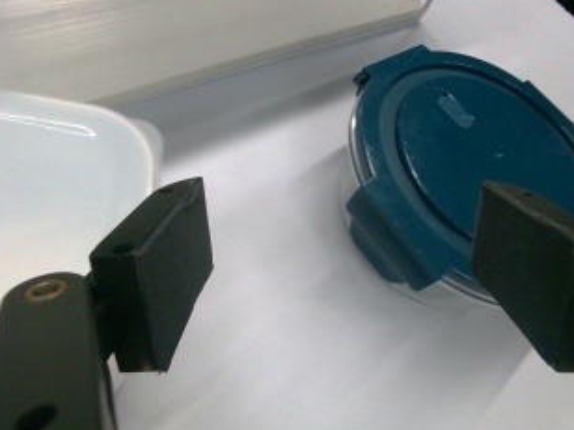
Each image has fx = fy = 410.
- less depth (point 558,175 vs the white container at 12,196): the white container at 12,196
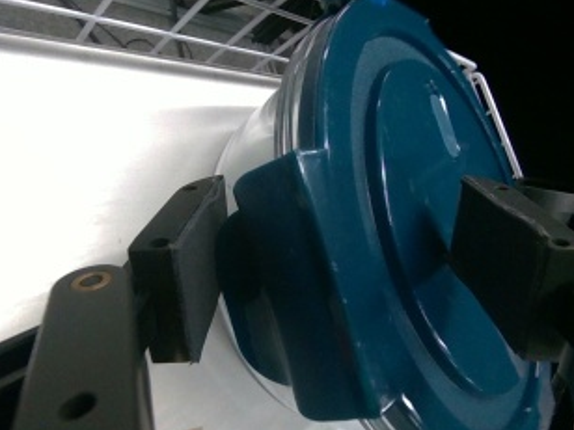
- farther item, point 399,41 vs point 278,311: point 399,41
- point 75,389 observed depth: 0.051 m
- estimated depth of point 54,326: 0.061 m
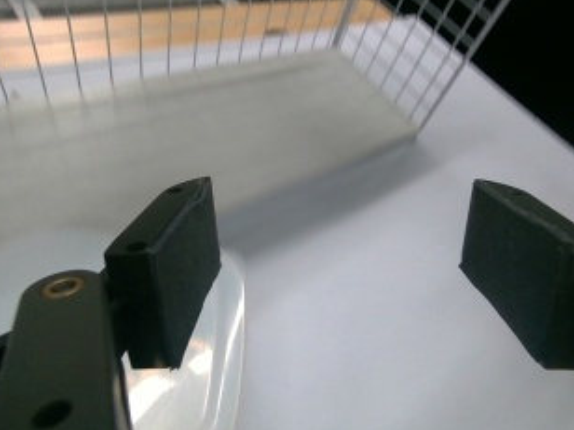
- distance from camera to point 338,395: 0.254 m
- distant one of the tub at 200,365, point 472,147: point 472,147
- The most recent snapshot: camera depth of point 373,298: 0.304 m
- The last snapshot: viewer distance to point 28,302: 0.070 m
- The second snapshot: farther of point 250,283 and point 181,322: point 250,283
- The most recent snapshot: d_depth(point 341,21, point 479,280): 0.362 m
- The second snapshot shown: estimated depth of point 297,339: 0.085 m
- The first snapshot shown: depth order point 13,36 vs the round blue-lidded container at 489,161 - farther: point 13,36
